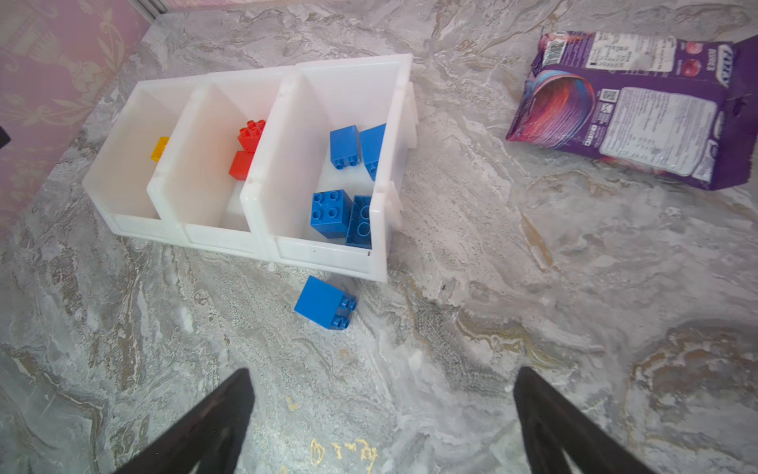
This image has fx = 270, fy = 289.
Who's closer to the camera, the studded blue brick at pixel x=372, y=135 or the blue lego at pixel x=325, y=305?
blue lego
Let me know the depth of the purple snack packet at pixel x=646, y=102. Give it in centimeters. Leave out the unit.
21.3
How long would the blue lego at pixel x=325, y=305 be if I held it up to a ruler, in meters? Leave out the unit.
0.047
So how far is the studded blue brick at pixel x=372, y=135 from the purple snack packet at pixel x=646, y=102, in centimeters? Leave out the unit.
22.8
